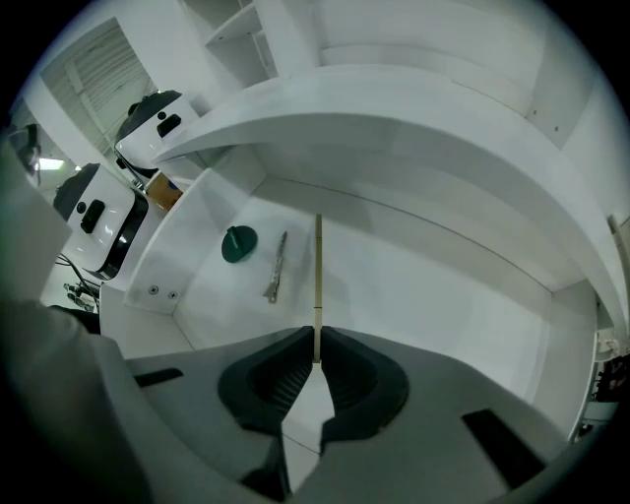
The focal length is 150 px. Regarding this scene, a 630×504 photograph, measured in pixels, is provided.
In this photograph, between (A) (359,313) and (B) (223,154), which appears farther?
(B) (223,154)

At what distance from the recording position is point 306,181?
210 mm

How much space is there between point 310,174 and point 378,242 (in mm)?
130

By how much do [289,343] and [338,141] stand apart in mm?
112

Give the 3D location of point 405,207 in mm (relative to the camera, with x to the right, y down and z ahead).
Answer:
(107, -55, 160)

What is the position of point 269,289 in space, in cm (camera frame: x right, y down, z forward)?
(-5.2, 4.1, 15.6)

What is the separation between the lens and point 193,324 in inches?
6.20

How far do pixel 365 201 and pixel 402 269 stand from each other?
9.7cm

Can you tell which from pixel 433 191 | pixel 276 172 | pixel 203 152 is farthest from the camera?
pixel 276 172

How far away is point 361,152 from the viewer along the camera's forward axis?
0.430ft

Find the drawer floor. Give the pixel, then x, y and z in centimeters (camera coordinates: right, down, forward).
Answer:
(423,295), at (10.8, 4.3, 12.8)

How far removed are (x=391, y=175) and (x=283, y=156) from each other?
5.71 inches

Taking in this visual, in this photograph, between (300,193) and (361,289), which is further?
(300,193)

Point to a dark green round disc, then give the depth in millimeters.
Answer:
[238,244], 177 millimeters

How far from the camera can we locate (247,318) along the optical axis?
0.494ft

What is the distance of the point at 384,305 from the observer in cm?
13.2

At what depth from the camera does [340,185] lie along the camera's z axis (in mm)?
187

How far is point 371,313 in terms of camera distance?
0.433 ft

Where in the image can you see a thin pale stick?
(319,284)

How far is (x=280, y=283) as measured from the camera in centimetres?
16.1
